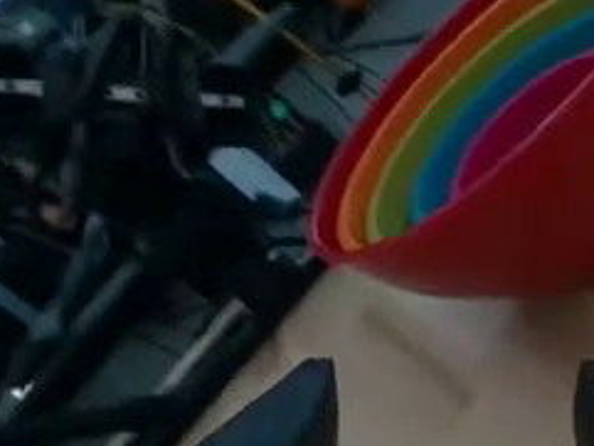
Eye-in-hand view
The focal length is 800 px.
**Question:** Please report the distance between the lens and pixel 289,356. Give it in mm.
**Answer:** Around 637 millimeters

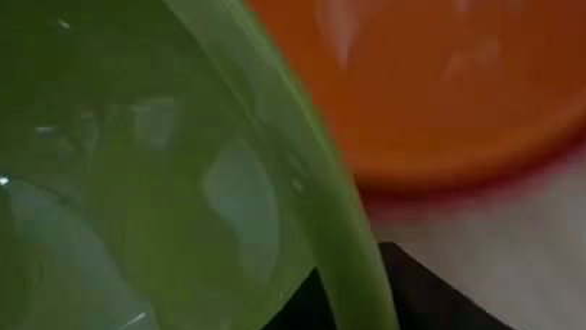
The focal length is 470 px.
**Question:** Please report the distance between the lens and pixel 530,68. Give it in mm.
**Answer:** Around 209 millimeters

